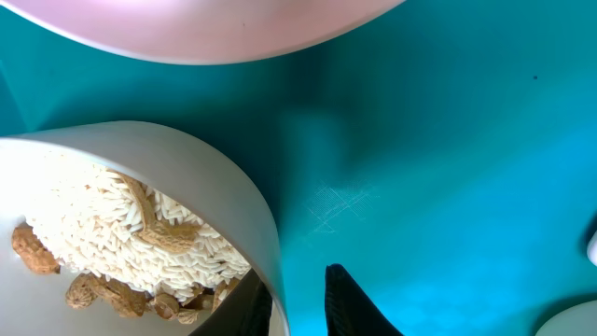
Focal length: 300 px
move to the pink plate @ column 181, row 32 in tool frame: 32 millimeters to the left, then 69 millimeters up, then 22 millimeters forward
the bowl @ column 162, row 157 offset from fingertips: 36 millimeters to the left, then 39 millimeters up, then 4 millimeters forward
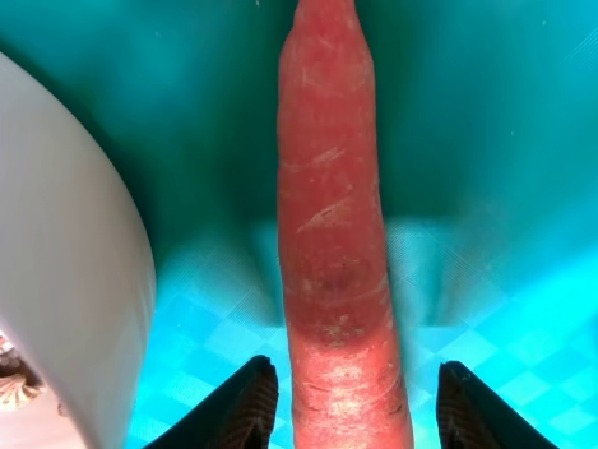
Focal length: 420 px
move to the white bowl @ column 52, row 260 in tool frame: 41 millimeters to the left, then 44 millimeters up, then 22 millimeters back
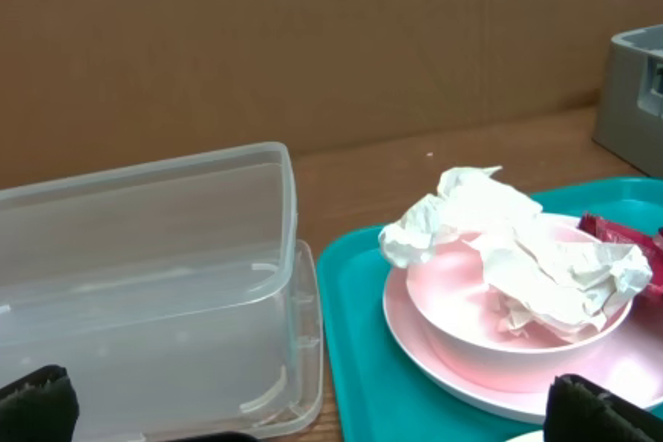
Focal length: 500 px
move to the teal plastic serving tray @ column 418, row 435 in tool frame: 57 millimeters to the right, then 146 millimeters down, then 113 millimeters forward
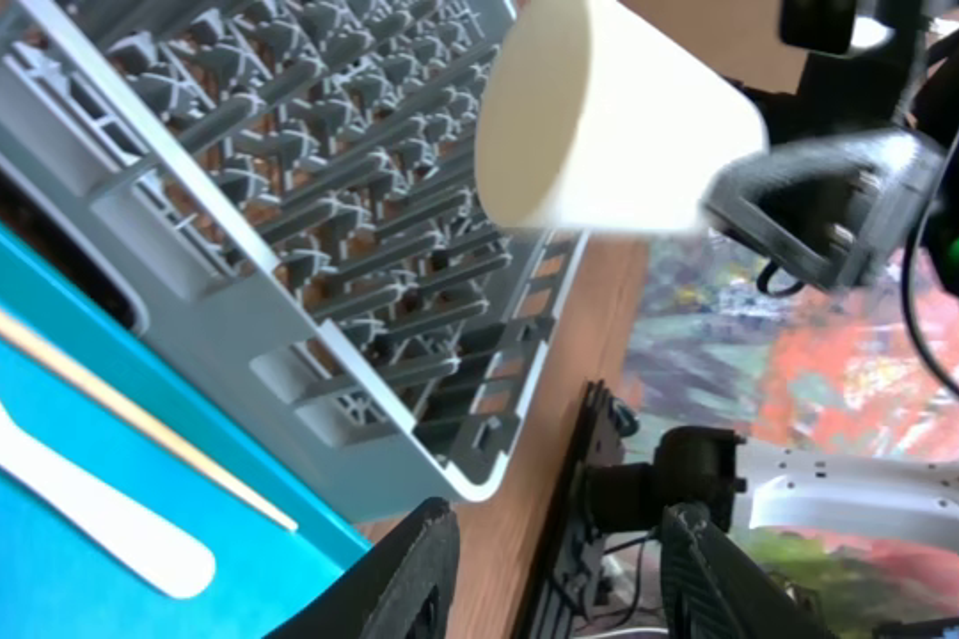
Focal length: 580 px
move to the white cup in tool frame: 16 millimeters to the right, then 49 millimeters up, then 103 millimeters forward
